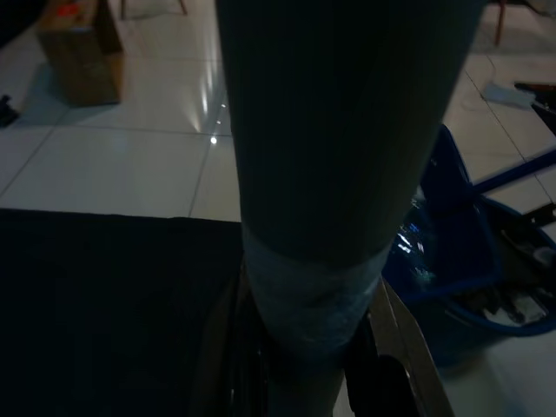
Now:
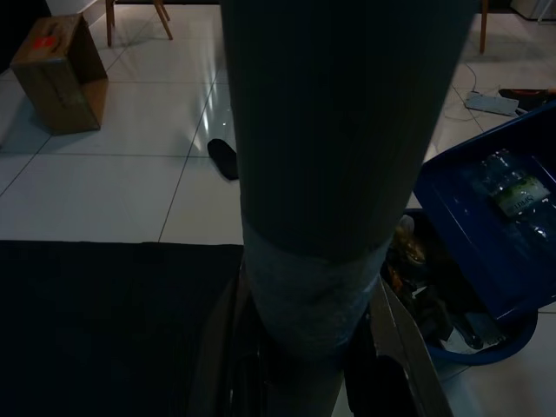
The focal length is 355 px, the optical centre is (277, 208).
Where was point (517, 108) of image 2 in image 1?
[534, 101]
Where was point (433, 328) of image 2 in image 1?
[485, 301]
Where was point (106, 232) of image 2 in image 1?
[135, 206]
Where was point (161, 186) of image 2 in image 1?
[187, 162]
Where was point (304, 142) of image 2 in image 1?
moved
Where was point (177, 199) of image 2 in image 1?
[205, 176]
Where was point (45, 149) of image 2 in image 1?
[65, 121]
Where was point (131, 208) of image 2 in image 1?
[159, 183]
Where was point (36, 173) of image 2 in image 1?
[58, 144]
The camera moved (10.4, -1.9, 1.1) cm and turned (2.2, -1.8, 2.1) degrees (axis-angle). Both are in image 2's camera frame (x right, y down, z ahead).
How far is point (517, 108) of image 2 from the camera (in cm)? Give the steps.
In image 1: (534, 101)
Lens distortion: too large to triangulate
Depth by eye ≈ 127.0 cm
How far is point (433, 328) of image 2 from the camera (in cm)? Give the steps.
In image 1: (485, 301)
Lens distortion: small
Corrected for the turn = (485, 301) rotated by (-2.2, 1.8, -2.1) degrees = (506, 310)
Disparity in x = 506 − 433 = 73 px
Pixels from centre = 506 − 277 = 229 px
Depth = (focal length × move right − pixels from centre × move ahead) ÷ disparity = (355 × 10.4 − 229 × 1.1) ÷ 73 = (3692 − 251.9) ÷ 73 = 3440.1 ÷ 73 = 47.1 cm
